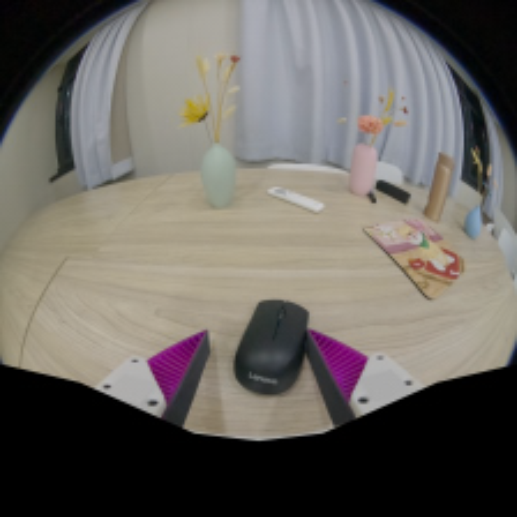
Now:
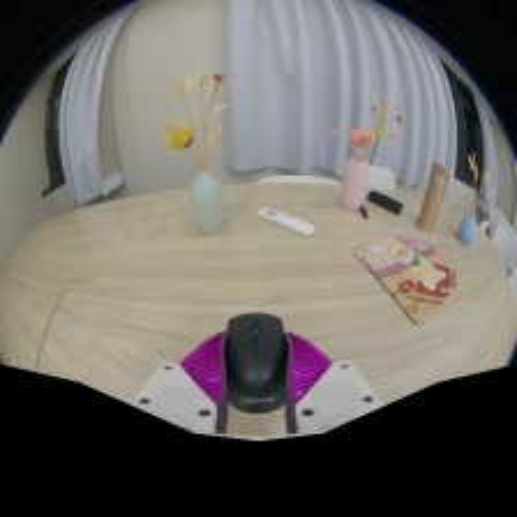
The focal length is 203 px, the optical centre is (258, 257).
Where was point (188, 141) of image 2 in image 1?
[202, 115]
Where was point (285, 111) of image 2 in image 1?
[295, 104]
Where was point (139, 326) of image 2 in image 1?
[138, 287]
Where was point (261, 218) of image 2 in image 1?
[271, 195]
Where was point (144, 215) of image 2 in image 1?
[153, 193]
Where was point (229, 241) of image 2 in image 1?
[238, 213]
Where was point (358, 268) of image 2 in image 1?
[368, 243]
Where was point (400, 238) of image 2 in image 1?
[408, 223]
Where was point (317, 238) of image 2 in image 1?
[326, 215]
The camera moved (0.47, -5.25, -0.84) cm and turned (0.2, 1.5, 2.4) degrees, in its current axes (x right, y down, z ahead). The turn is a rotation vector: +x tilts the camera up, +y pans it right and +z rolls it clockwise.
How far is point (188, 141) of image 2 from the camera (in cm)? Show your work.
Same point in image 1: (202, 115)
Lens distortion: too large to triangulate
Estimated depth ~ 29.8 cm
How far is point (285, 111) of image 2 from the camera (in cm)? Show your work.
Same point in image 1: (295, 104)
Lens distortion: too large to triangulate
Estimated depth ~ 79.3 cm
